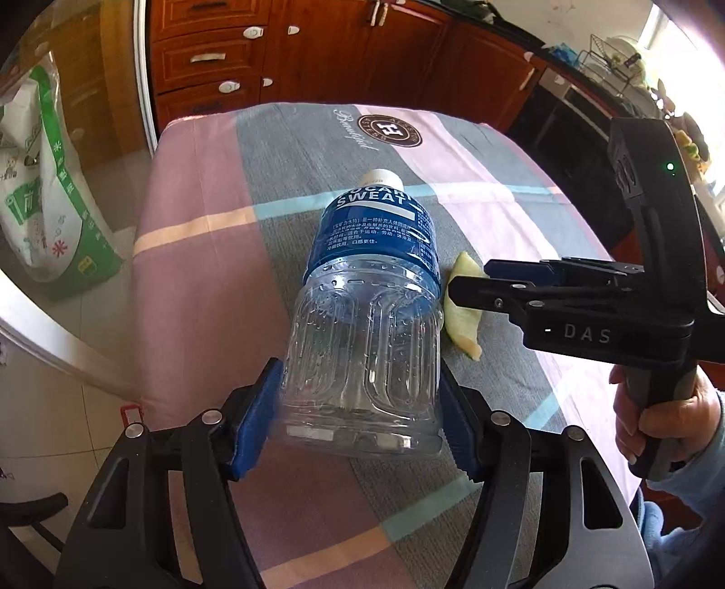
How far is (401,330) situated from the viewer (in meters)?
0.09

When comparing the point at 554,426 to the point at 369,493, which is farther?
the point at 554,426

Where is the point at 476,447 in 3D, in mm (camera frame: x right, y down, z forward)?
(34, 42, 63)

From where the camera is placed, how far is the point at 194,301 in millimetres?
138

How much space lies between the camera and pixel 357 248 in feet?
0.36

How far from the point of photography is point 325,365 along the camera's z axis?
0.09 m

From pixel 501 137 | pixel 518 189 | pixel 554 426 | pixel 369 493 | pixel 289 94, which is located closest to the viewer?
pixel 369 493

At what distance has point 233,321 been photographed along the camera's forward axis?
0.14 metres

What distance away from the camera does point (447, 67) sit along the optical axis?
928 mm

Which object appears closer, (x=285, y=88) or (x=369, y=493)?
(x=369, y=493)

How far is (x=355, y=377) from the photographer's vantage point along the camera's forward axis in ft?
0.29

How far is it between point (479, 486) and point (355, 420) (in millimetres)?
109

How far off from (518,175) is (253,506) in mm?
467

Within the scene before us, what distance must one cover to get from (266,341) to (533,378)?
0.18 meters

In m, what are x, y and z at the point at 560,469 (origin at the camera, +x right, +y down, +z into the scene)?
(0.058, 0.049, 0.050)

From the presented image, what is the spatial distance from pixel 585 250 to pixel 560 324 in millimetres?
327

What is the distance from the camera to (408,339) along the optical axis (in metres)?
0.09

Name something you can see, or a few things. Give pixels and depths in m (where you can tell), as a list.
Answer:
- empty clear plastic bottle (367,326)
- green-and-white sack (41,190)
- peel (462,313): 0.165 m
